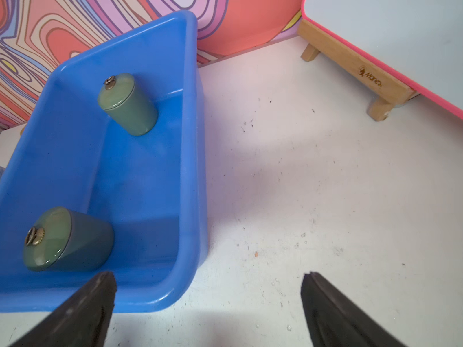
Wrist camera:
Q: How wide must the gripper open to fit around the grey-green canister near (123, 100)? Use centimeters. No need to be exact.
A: about 7 cm
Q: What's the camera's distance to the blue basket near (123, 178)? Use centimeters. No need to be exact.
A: about 38 cm
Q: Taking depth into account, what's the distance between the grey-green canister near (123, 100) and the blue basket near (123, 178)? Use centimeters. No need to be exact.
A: about 14 cm
